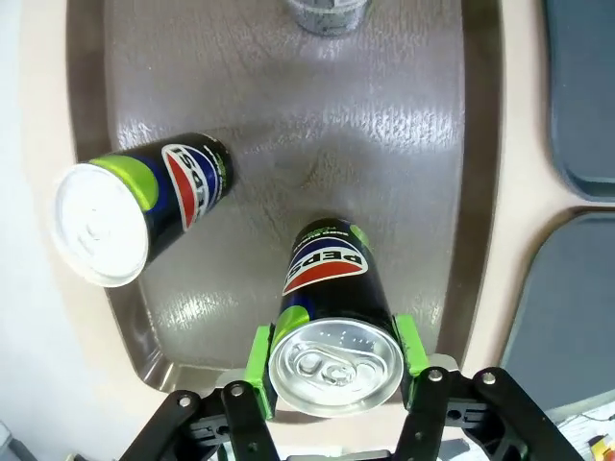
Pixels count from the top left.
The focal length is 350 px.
1. Of the spot at pixel (x=434, y=312) and the dark soda can at (x=332, y=318), which is a longer way from the camera?
The spot at pixel (x=434, y=312).
2. Estimate the distance from the camera to the spot at pixel (x=226, y=43). In cm, please.
19.6cm.
3. Quick one: depth of the spot at pixel (x=75, y=254)? In cm, please.
12.5cm.
